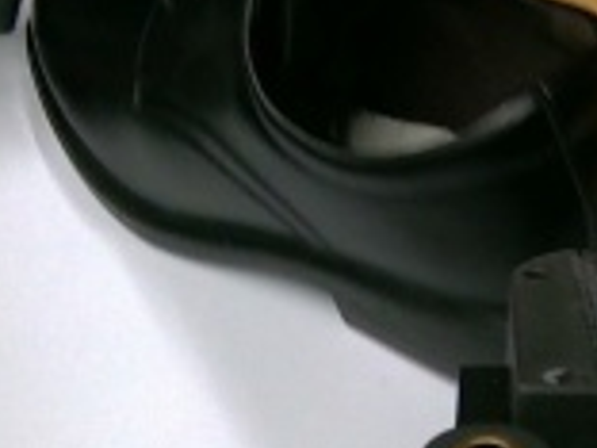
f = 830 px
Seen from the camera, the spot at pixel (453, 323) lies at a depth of 21.9 cm.
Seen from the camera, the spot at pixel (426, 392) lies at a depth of 24.6 cm.
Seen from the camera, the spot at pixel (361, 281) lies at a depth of 23.4 cm.
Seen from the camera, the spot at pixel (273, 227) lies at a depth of 25.4 cm.
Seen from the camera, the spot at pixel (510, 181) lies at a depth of 18.5 cm.
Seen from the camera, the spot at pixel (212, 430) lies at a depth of 25.9 cm.
